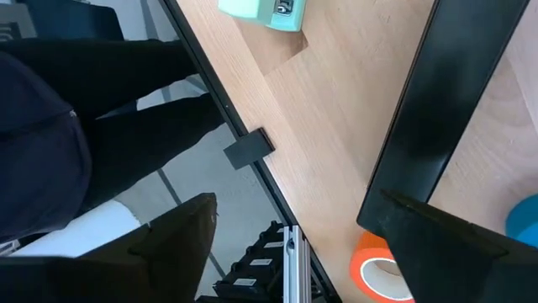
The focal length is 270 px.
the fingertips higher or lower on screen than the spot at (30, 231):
higher
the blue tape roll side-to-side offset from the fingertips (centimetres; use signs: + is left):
-13.2
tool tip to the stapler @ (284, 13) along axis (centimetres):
10.2
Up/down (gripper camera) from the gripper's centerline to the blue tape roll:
down
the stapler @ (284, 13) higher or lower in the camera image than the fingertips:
higher
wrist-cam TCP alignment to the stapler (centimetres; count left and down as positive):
0.1, -8.0
